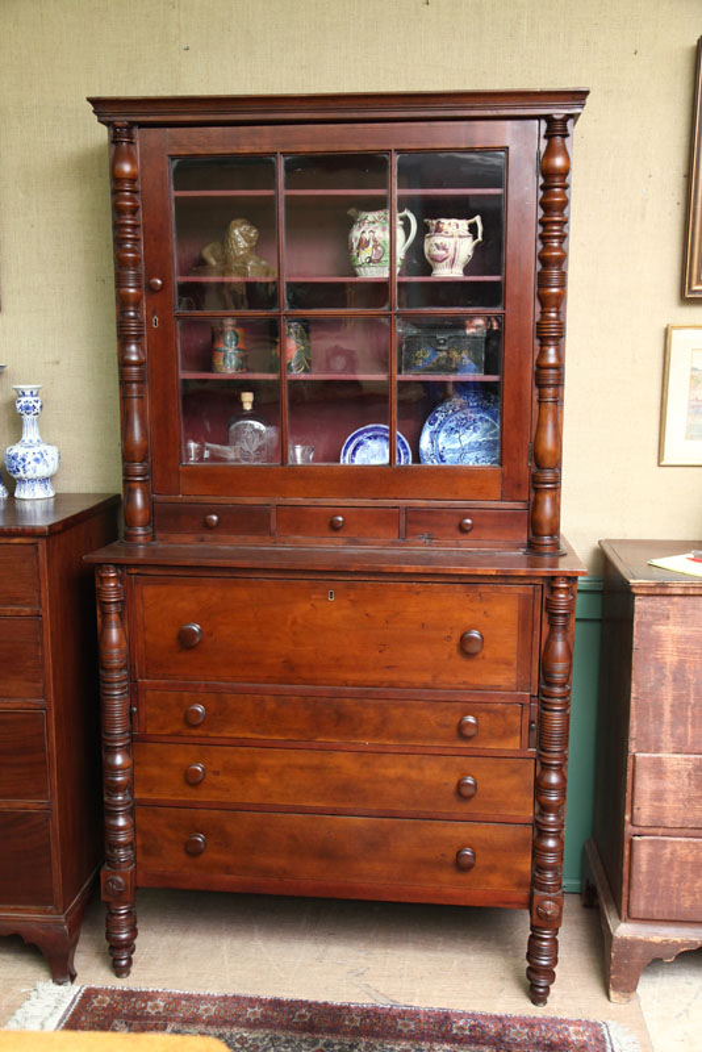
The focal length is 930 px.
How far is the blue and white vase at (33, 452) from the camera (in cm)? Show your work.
Edge pixels: (31, 384), (31, 500)
True size ≈ 32.2 cm
Size in the image = 500 - 384 = 116 px
Distance from the camera = focal length · true size / size in the image = 930 · 32.2 / 116 = 258.2 cm
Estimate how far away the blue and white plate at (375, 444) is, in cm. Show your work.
Edge pixels: (339, 453), (411, 452)
True size ≈ 18.3 cm
Size in the image = √((411 - 339)² + (453 - 452)²) = 72 px
Distance from the camera = focal length · true size / size in the image = 930 · 18.3 / 72 = 236.4 cm
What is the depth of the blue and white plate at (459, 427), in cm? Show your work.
Edge pixels: (421, 431), (500, 431)
True size ≈ 19.9 cm
Size in the image = 500 - 421 = 79 px
Distance from the camera = focal length · true size / size in the image = 930 · 19.9 / 79 = 234.3 cm
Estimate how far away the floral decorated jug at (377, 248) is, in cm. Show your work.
Edge pixels: (384, 208), (384, 279)
True size ≈ 17.1 cm
Size in the image = 279 - 208 = 71 px
Distance from the camera = focal length · true size / size in the image = 930 · 17.1 / 71 = 224.0 cm
